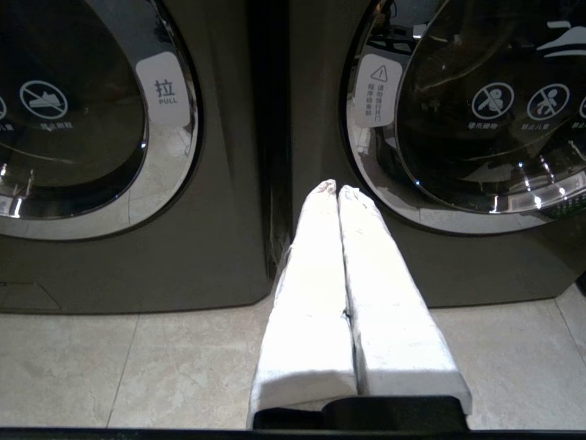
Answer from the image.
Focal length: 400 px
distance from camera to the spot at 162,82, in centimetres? Roughly 50.1 centimetres.
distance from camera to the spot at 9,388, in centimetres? Roughly 83.3 centimetres.
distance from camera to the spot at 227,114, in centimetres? Roughly 56.1 centimetres.
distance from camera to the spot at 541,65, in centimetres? Roughly 49.5 centimetres.
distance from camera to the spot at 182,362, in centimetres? Roughly 86.5 centimetres.
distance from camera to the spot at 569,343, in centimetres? Roughly 88.6 centimetres.
